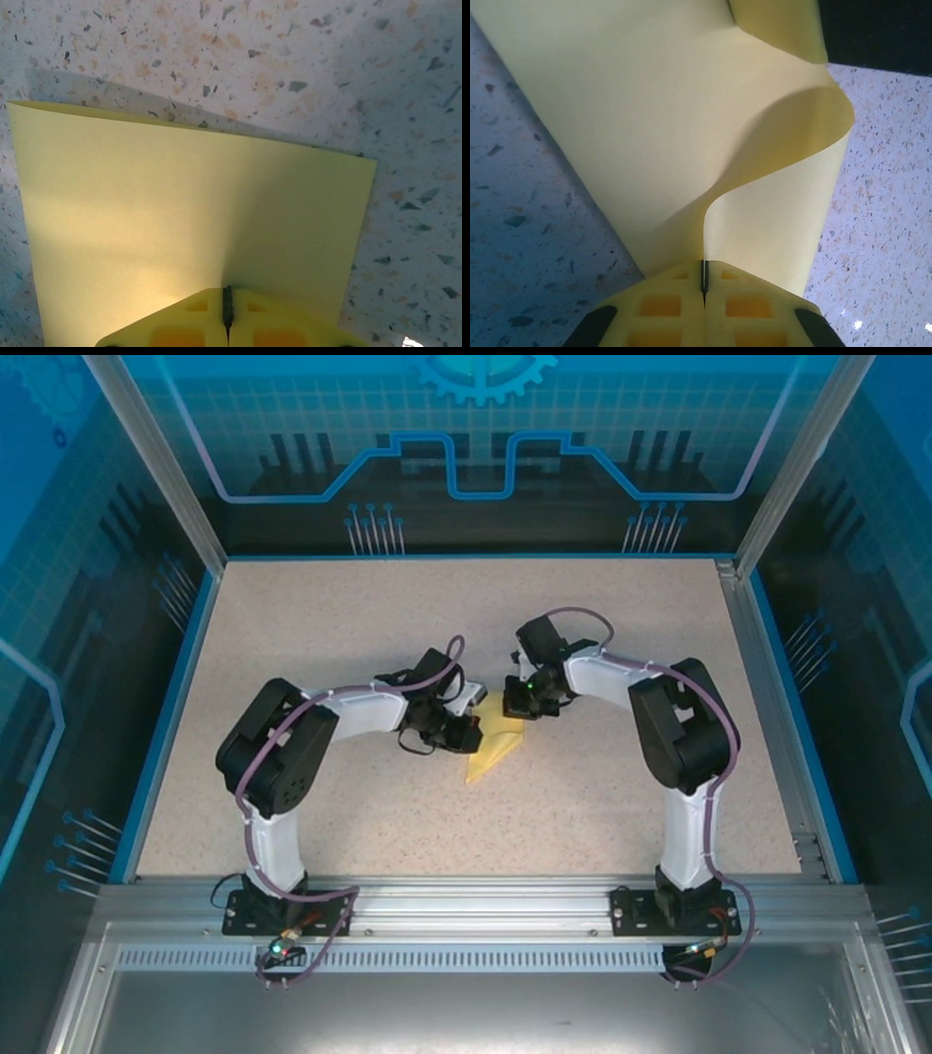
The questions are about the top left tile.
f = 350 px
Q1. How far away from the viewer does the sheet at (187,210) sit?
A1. 9.0 cm

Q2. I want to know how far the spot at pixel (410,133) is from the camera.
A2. 6.7 cm

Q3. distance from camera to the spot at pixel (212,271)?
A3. 9.3 cm

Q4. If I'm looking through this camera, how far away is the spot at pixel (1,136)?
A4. 11.5 cm

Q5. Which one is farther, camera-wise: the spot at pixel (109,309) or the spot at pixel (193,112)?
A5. The spot at pixel (109,309)

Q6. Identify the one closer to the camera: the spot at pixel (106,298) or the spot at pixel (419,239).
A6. The spot at pixel (419,239)

